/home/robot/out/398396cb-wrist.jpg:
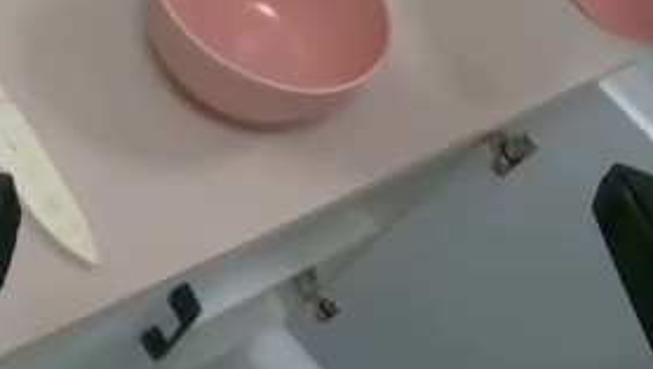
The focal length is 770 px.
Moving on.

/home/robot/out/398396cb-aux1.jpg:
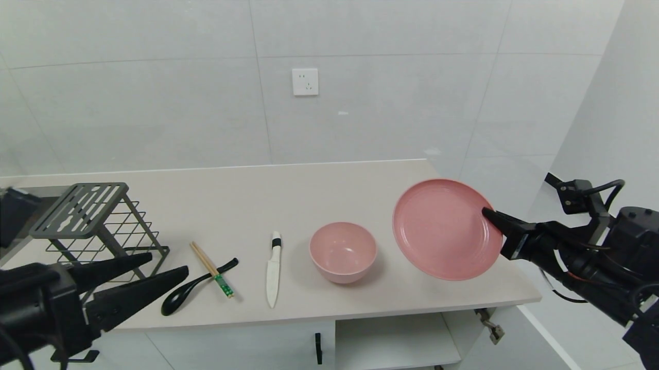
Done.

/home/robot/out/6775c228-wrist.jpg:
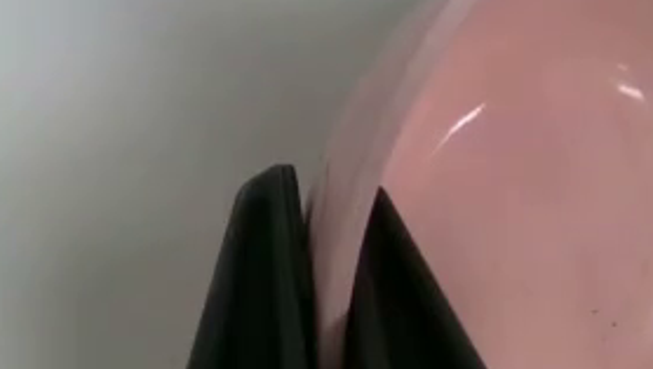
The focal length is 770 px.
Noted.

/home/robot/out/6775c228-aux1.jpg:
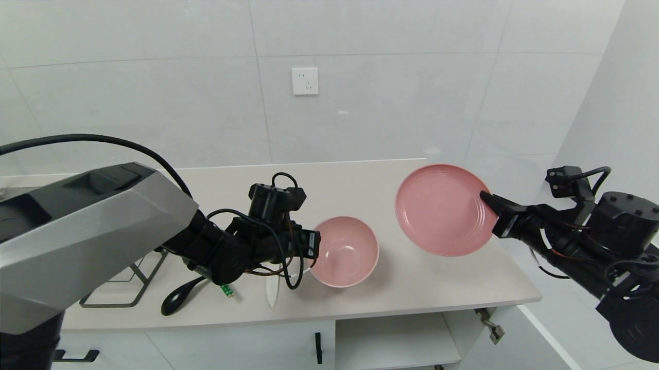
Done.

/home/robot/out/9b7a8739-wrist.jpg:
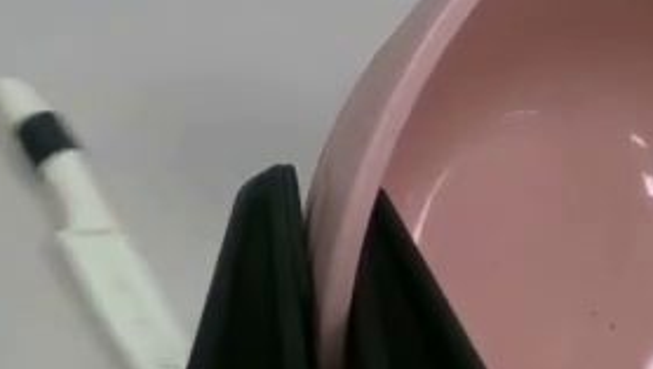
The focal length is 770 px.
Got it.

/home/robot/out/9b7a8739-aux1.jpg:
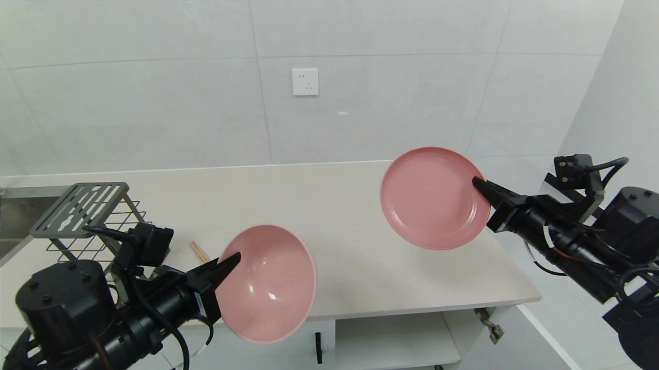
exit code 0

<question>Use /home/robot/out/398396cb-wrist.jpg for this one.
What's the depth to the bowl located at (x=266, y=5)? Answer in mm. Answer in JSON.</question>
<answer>{"estimate_mm": 519}</answer>
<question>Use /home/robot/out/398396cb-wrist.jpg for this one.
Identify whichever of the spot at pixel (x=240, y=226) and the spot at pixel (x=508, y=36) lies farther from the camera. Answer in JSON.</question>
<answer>{"estimate": "spot at pixel (x=508, y=36)"}</answer>
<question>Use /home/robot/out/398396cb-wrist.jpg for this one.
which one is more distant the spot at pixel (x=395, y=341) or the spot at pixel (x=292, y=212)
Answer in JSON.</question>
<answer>{"estimate": "spot at pixel (x=395, y=341)"}</answer>
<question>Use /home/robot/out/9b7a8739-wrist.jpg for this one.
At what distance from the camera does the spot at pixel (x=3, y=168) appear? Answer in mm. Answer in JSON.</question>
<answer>{"estimate_mm": 345}</answer>
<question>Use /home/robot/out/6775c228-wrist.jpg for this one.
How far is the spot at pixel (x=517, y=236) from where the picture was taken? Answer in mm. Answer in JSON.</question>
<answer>{"estimate_mm": 164}</answer>
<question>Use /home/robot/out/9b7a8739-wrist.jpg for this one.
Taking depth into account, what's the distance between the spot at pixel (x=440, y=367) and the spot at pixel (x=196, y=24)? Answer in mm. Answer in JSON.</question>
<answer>{"estimate_mm": 398}</answer>
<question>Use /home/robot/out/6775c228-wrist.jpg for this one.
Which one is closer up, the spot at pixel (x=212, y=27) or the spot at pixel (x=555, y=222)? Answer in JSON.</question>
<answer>{"estimate": "spot at pixel (x=555, y=222)"}</answer>
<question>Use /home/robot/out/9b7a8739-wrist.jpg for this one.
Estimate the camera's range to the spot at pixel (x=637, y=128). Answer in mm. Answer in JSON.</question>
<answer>{"estimate_mm": 169}</answer>
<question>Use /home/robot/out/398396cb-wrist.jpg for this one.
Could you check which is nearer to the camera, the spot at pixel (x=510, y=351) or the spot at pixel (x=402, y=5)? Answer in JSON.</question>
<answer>{"estimate": "spot at pixel (x=402, y=5)"}</answer>
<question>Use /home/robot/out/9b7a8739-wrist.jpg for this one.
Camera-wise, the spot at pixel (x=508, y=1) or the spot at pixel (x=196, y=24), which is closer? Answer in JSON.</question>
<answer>{"estimate": "spot at pixel (x=508, y=1)"}</answer>
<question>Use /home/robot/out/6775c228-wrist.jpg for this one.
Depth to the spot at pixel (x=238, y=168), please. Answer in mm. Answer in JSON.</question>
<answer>{"estimate_mm": 222}</answer>
